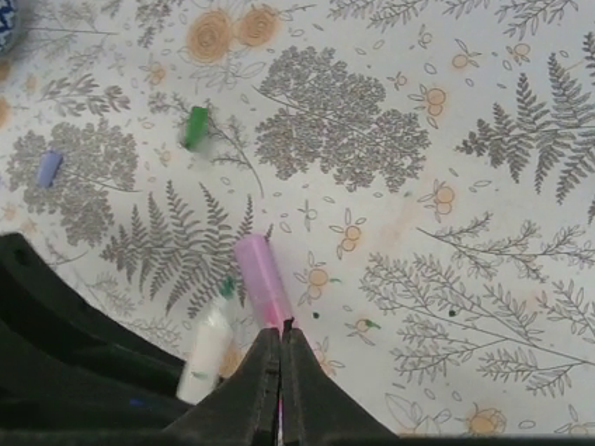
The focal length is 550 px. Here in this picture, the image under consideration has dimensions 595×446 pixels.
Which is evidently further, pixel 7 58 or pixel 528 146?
pixel 7 58

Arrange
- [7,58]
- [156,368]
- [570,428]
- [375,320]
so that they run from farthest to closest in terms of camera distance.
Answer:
[7,58] > [375,320] > [570,428] > [156,368]

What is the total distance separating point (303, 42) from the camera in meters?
0.38

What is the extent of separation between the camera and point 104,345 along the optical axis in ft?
0.71

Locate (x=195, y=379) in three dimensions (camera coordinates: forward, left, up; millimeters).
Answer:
(212, 40, -62)

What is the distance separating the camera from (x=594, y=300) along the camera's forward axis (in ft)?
0.95

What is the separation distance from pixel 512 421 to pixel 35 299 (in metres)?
0.25

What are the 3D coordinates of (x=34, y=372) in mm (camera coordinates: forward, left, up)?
(183, 91, -51)

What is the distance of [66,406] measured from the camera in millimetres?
187

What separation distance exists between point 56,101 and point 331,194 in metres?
0.28

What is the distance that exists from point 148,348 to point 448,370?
180 millimetres

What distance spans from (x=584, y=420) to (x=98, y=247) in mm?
362

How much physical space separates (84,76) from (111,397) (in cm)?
35.0

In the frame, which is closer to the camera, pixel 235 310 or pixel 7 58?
pixel 235 310

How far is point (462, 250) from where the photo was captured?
322 mm

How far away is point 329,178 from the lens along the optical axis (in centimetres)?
36.3

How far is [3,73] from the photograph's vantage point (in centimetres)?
51.9

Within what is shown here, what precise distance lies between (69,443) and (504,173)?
31.6cm

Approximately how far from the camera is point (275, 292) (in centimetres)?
35.5

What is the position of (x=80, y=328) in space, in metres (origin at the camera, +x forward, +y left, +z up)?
(0.212, 0.085, -0.042)

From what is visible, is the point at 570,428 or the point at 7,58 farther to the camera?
the point at 7,58

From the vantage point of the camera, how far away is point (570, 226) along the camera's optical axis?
0.30 m

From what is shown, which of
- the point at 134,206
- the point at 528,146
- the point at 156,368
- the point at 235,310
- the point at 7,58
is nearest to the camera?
the point at 156,368
